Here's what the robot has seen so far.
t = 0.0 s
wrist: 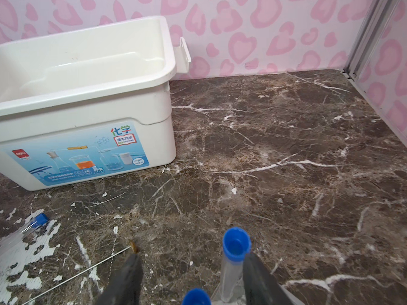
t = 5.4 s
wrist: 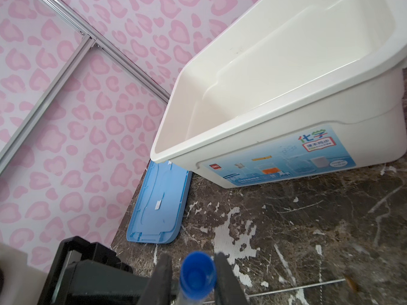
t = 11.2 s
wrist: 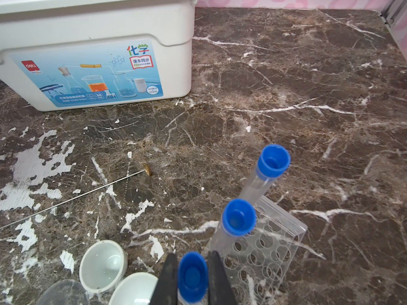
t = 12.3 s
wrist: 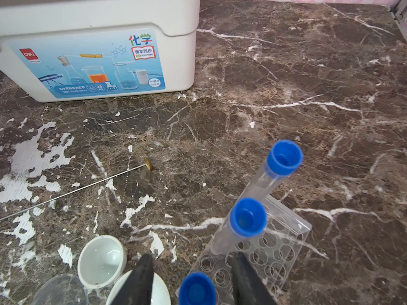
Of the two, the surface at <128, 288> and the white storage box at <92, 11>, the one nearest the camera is the surface at <128, 288>.
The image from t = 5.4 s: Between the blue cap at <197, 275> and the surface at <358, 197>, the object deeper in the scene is the surface at <358, 197>.
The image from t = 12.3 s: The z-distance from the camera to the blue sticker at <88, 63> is 26.2 cm.
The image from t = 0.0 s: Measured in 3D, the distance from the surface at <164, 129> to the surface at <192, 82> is 29.2 cm.
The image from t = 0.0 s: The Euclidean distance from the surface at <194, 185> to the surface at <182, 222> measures 6.3 cm.
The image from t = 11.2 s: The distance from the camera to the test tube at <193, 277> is 9.2 cm.
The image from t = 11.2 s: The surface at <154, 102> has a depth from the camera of 34.9 cm.
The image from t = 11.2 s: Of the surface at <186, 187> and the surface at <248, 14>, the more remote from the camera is the surface at <248, 14>.
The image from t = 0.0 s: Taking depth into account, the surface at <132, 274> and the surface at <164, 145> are 24.8 cm apart.
